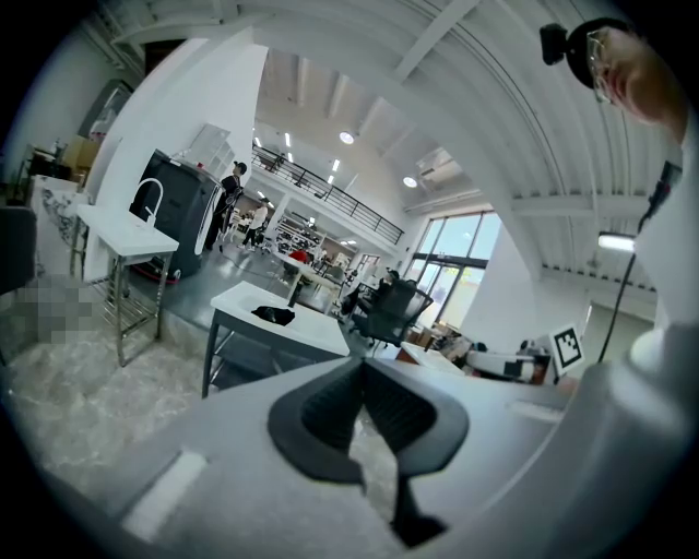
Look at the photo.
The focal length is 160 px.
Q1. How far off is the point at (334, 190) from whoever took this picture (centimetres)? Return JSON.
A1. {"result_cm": 639.7}

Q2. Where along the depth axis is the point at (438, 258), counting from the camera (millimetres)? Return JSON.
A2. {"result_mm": 5351}

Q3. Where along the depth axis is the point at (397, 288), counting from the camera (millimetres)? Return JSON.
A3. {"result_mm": 1376}

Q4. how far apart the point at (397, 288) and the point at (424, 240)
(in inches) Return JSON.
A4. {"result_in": 231.7}

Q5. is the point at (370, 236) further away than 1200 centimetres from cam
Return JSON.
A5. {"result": false}

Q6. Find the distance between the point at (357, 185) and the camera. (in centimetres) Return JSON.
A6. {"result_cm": 654.6}

